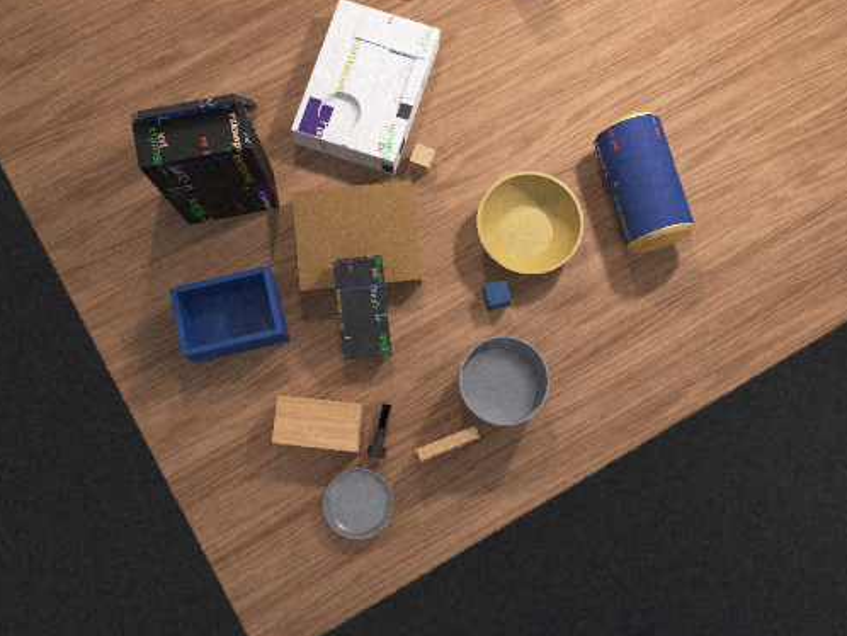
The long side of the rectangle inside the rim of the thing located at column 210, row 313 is 0.084m.
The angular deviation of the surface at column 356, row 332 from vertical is 67 degrees.
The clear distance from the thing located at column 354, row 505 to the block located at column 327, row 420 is 0.015m.
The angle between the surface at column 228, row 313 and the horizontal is 0 degrees.
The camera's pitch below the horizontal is 78 degrees.
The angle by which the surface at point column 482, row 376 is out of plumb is 90 degrees.
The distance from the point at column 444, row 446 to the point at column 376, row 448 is 0.069m.
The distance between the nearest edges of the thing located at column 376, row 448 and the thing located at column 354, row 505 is 0.013m.
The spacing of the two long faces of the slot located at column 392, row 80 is 0.030m.
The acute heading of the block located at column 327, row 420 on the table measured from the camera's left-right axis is 6 degrees.
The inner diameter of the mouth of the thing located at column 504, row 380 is 0.079m.
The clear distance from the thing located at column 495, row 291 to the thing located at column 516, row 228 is 0.010m.
